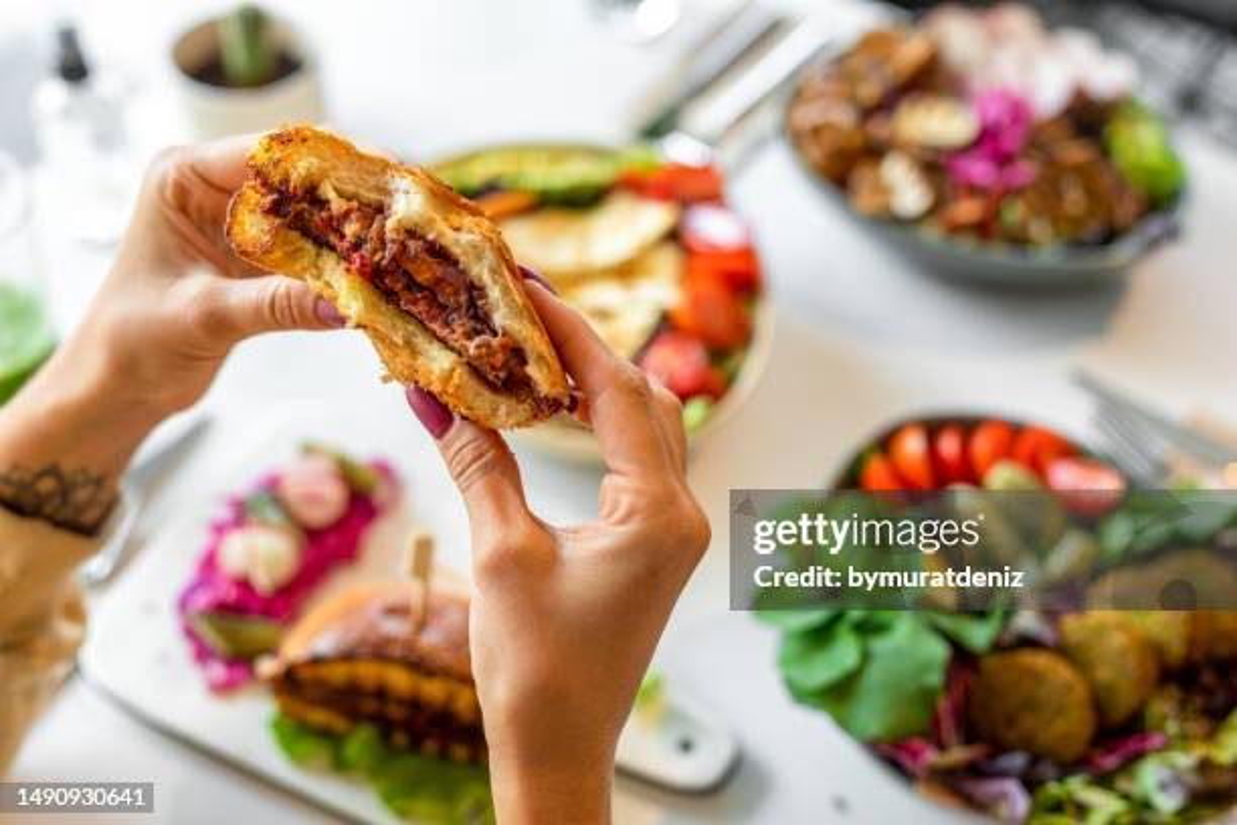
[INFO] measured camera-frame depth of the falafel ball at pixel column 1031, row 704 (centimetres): 72.0
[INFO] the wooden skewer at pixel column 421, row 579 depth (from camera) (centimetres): 71.3
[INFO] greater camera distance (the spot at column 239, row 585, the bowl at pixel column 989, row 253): bowl at pixel column 989, row 253
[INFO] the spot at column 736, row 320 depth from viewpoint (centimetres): 85.2
